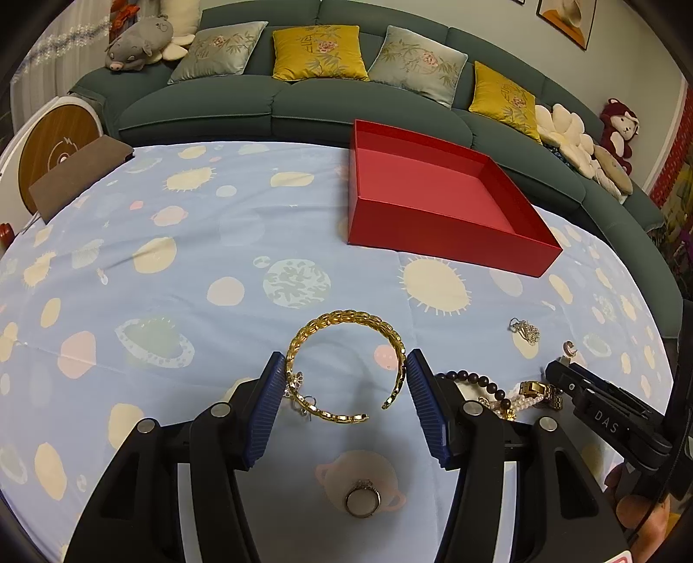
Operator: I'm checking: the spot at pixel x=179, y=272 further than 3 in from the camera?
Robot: yes
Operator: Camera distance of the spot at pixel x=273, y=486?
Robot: The image puts the spot at pixel x=273, y=486 at a depth of 4.5 in.
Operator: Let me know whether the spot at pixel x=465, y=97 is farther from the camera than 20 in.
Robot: yes
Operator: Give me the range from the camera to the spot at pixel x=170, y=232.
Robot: The spot at pixel x=170, y=232 lies at roughly 8.3 in from the camera.
